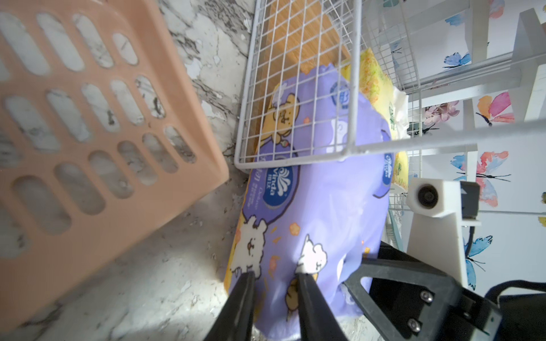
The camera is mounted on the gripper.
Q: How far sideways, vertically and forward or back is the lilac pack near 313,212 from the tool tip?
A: Right 2 cm, up 3 cm, forward 1 cm.
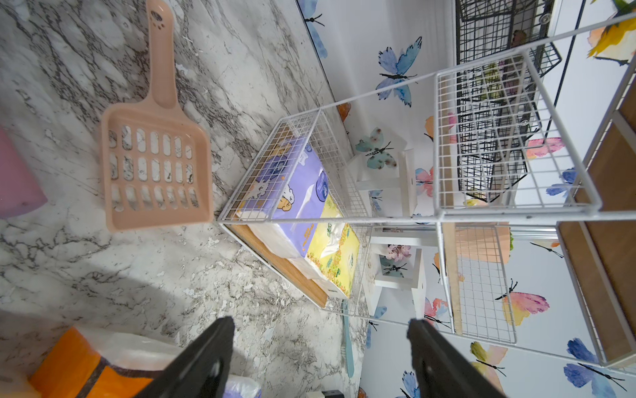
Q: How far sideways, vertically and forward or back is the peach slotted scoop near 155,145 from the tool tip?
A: Left 16 cm, up 4 cm, forward 15 cm.
